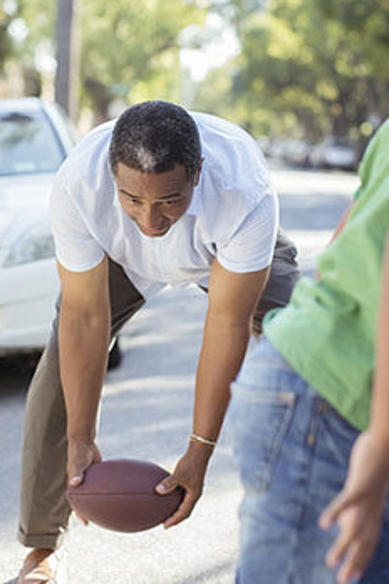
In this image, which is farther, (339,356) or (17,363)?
(17,363)

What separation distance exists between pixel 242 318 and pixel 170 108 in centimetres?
59

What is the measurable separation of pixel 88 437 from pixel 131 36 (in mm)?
58131

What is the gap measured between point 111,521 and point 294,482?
1278 mm

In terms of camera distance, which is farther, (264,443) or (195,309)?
(195,309)

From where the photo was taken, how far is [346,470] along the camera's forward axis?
1.99 metres

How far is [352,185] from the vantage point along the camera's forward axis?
29924mm

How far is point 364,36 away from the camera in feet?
109

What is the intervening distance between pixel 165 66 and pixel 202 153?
61.4 metres

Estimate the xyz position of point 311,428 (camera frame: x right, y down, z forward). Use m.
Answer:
(0.20, 0.23, 1.98)

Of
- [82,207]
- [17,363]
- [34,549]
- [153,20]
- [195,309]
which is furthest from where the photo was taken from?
[153,20]

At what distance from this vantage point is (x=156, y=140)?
276cm

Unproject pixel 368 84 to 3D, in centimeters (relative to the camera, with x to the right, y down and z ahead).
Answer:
(838, -999, 5585)

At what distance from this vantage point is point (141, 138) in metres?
2.76

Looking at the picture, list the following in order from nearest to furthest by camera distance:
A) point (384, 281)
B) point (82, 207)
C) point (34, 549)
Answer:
point (384, 281) < point (82, 207) < point (34, 549)

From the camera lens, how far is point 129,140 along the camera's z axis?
2.78 metres

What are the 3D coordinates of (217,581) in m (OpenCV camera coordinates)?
(0.07, 0.94, 3.85)

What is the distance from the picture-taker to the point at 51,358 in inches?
144

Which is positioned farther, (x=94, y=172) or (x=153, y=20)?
(x=153, y=20)

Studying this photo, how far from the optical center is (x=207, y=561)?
4.03 meters

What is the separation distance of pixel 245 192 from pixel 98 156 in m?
0.41

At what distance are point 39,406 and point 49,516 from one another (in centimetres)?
36

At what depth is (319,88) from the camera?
221ft
